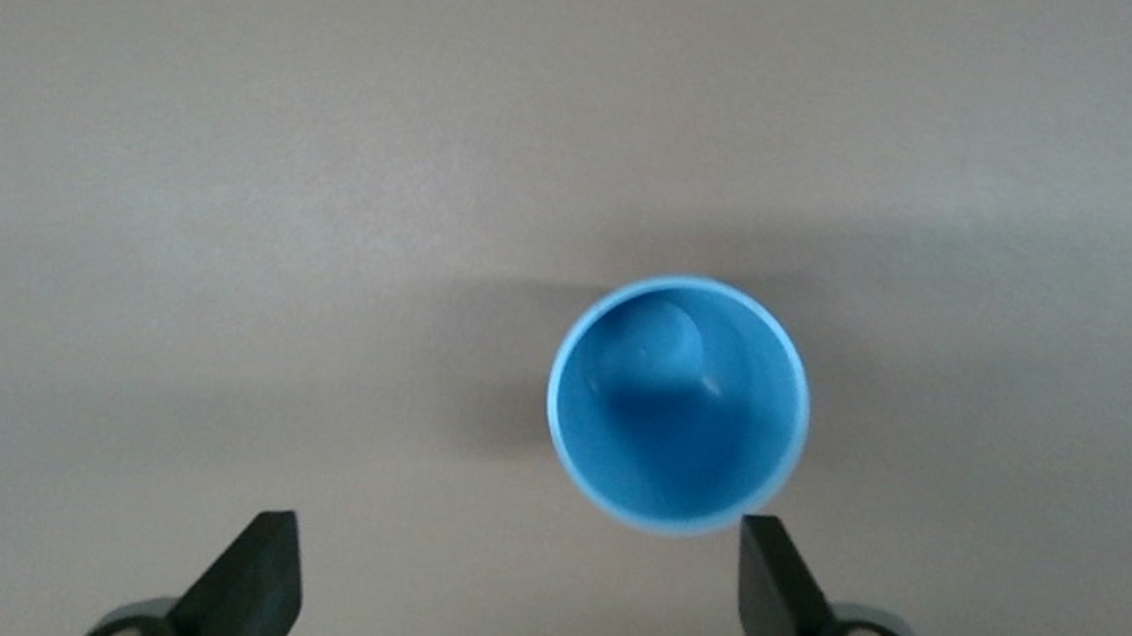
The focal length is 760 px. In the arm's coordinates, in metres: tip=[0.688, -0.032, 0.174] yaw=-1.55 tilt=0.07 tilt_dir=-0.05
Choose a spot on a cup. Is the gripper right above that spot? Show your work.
Cup: at (677, 403)
Going straight down, the gripper lands at: (543, 405)
Gap right in the image ≈ 0.062 m
Gap up in the image ≈ 0.000 m
Image right, in the arm's axes = (cos(yaw), sin(yaw)) = (cos(-1.55), sin(-1.55)) = (0.021, -1.000)
Image up, in the arm's axes = (-sin(yaw), cos(yaw)) = (1.000, 0.021)
Move = gap right · image right + gap up · image up = 0.062 · (0.021, -1.000) + 0.000 · (1.000, 0.021) = (0.001, -0.062) m
Target = tip + move = (0.688, -0.032) + (0.001, -0.062) = (0.689, -0.094) m
Length of the move = √(0.001² + (-0.062)²) = 0.062 m
Lined up (within 0.02 m)? 0.062 ≥ 0.02, so no
